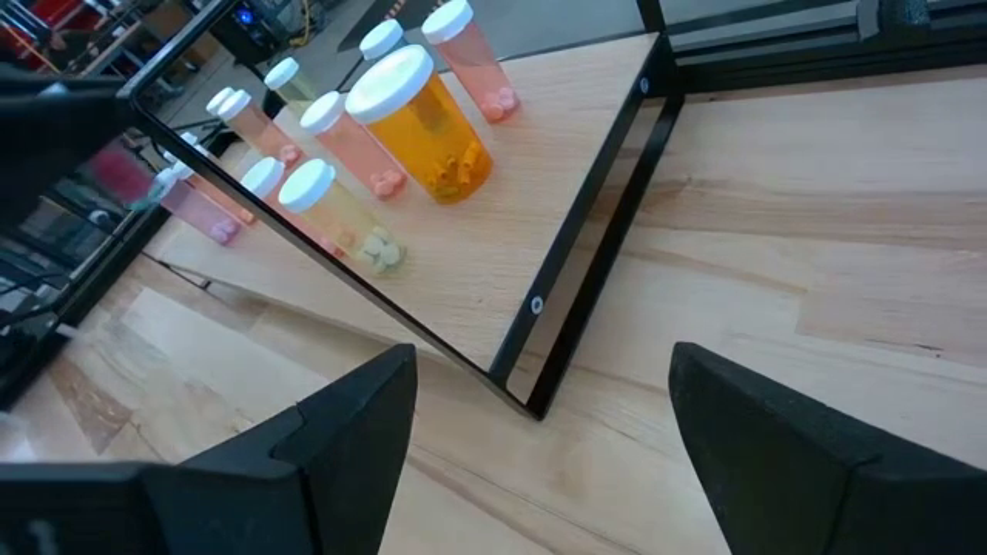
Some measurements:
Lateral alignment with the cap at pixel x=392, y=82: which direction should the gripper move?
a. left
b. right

a

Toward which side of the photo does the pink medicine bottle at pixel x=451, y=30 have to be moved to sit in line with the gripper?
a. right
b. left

a

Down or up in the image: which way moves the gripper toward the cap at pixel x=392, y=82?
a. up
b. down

a

